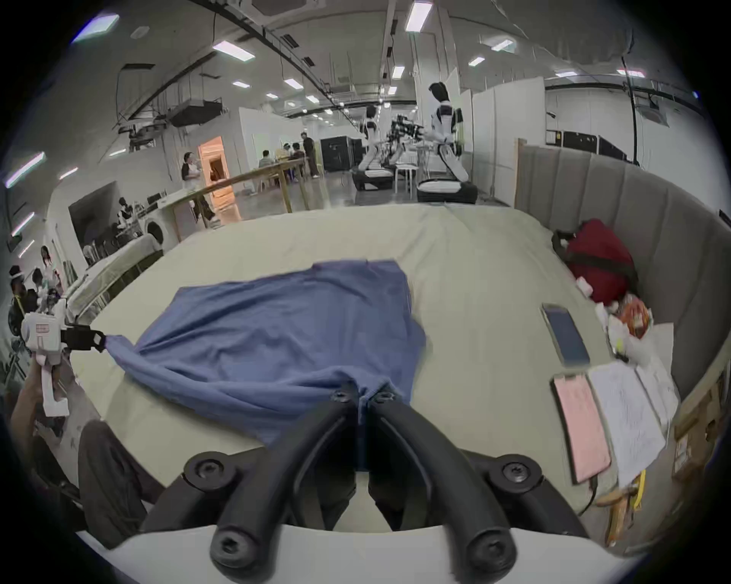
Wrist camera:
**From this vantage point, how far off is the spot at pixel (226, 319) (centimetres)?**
39.0

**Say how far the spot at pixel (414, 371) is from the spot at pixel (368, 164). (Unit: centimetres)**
385.9

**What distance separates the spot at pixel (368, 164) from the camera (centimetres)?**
334.6

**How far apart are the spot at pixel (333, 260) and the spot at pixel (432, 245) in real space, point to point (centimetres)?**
28.1

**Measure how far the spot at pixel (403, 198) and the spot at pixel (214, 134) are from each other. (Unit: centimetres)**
677.8

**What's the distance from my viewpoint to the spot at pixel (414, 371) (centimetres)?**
28.0

